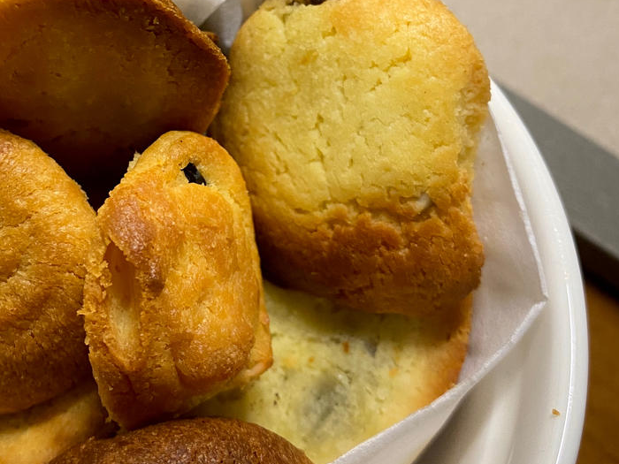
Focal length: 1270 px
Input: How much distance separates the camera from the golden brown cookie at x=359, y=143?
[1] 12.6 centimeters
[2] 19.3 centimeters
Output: [2] 19.3 centimeters
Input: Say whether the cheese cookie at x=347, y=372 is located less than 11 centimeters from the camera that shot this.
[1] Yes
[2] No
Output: [2] No
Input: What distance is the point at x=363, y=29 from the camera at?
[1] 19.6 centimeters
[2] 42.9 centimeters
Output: [1] 19.6 centimeters
